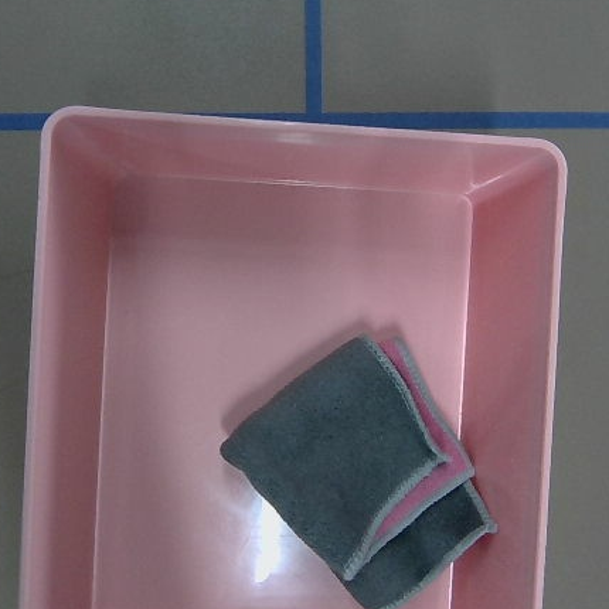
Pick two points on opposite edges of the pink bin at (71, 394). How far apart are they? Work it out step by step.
True size: about 24.7 cm
Edge pixels: (30, 376), (551, 405)
Apparent size = sqrt((551 - 30)^2 + (405 - 376)^2) = 522 px
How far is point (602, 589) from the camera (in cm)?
42.3
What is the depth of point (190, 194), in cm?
40.0
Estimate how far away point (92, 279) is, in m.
0.37
